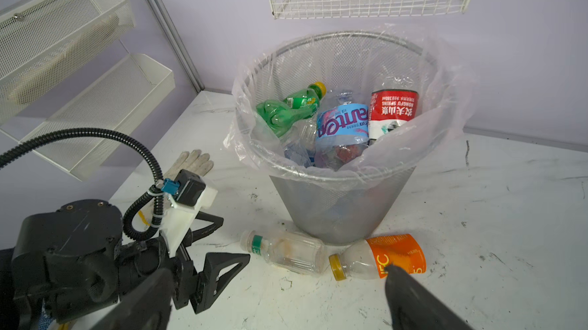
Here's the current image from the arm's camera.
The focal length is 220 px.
[request] If the gripper's lateral error is its position minus the yellow cap at 335,261's, with leftward positive in the camera view, is that error negative or positive?
[reply] positive
[request] Scanning the photo from top to bottom, do you reach the green bottle at 308,96 after the yellow cap at 335,261?
[reply] no
